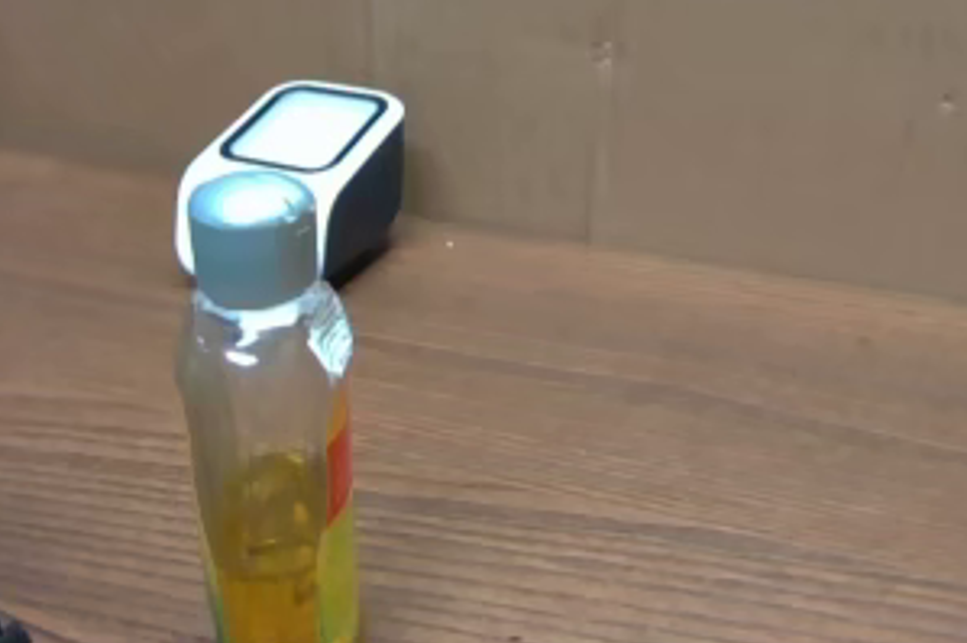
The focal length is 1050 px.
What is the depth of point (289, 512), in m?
0.279
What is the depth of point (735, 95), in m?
0.602
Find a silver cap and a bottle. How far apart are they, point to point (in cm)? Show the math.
Silver cap: pixel (250, 208), depth ≈ 25.4 cm
Bottle: pixel (266, 350), depth ≈ 26.3 cm
Gap in the image plane ≈ 3.5 cm
Depth gap = 26.3 − 25.4 = 0.9 cm
Straight-line distance = √(gap in the image plane² + depth gap²) = √(3.5² + 0.9²) = 3.6 cm
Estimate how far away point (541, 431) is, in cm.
46.5
